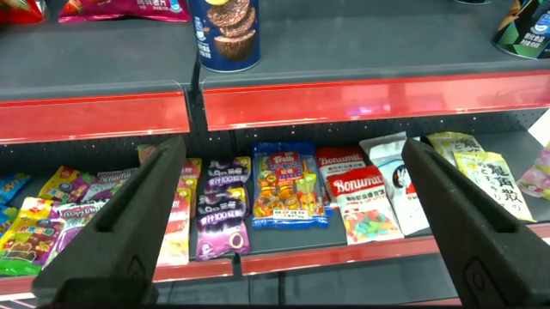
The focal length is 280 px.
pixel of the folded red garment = folded red garment not found
